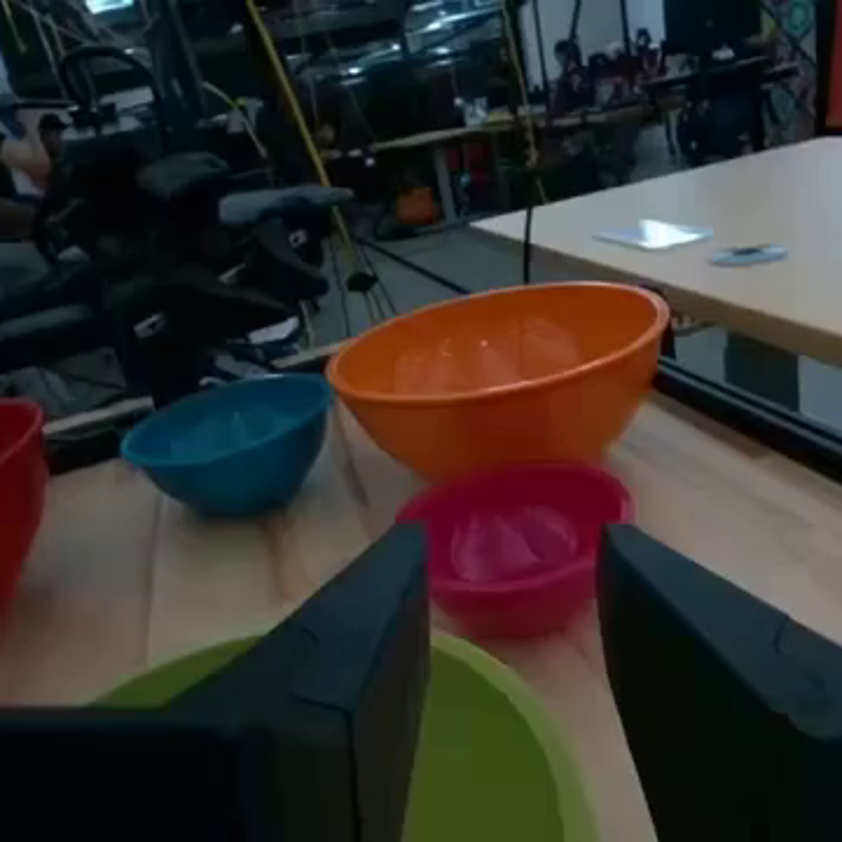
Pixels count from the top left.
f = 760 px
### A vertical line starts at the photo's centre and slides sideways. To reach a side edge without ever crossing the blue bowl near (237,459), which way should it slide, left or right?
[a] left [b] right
[b] right

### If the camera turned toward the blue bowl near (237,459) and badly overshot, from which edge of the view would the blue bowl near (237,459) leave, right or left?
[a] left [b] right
[b] right

